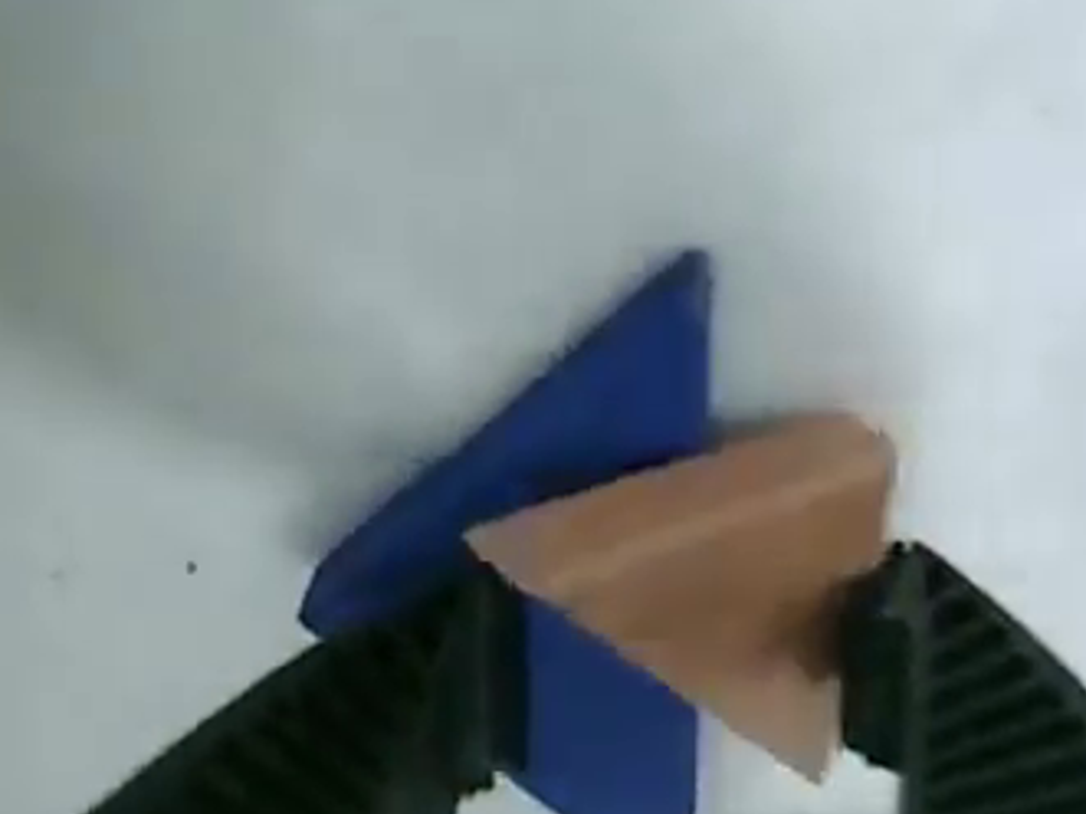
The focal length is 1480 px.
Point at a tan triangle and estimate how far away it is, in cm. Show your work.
Position in the image: (733, 553)
Edge pixels: (639, 665), (807, 410)
Span in pixels = √((807 - 639)² + (665 - 410)²) = 305 px
True span ≈ 2.4 cm
Distance = focal length × true span / span in pixels = 1480 × 2.4 / 305 = 11.6 cm
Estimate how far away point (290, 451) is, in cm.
11.1
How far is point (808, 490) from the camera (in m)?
0.108
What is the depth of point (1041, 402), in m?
0.103
